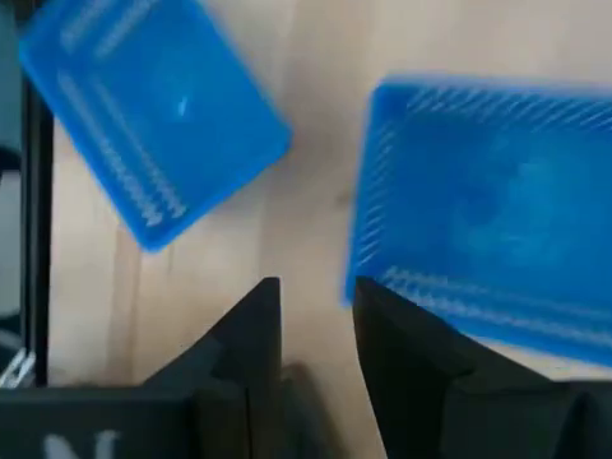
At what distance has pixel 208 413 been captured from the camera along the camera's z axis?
0.123 ft

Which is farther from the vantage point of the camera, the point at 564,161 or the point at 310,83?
the point at 310,83

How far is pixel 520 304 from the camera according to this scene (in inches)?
9.50

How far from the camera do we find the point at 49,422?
0.033m

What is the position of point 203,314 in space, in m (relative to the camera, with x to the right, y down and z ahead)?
(-0.077, 0.064, 0.306)

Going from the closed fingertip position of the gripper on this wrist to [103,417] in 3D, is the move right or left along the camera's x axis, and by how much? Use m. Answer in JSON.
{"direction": "left", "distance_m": 0.021}

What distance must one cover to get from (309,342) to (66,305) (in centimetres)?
21.6

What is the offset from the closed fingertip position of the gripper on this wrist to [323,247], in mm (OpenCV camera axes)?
(6, -7, 163)

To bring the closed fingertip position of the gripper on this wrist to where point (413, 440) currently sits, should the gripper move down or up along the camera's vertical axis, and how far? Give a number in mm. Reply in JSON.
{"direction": "down", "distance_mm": 18}

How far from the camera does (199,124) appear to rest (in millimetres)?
282

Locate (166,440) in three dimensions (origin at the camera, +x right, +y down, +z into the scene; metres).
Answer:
(-0.012, 0.018, 0.035)

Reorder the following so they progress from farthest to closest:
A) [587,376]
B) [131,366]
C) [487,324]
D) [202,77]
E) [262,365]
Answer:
[131,366], [202,77], [587,376], [487,324], [262,365]

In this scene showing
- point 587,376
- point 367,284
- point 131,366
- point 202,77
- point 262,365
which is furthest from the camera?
point 131,366

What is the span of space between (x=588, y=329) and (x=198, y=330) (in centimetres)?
24.6

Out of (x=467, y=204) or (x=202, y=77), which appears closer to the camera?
(x=467, y=204)

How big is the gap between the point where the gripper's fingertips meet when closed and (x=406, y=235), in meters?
0.157

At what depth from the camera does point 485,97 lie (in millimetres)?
201

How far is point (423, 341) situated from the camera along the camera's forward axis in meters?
0.072

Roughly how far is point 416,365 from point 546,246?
20.1 cm

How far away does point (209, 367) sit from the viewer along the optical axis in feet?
0.198

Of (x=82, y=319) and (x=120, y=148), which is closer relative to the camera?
(x=120, y=148)

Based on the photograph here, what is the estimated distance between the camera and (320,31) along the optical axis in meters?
0.250

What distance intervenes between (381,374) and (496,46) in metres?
0.209

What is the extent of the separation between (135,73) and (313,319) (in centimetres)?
21.4

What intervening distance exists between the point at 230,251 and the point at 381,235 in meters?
0.107

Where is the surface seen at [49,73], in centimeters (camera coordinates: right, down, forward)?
(-15.8, -9.6, 24.4)

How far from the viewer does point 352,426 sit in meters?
0.288
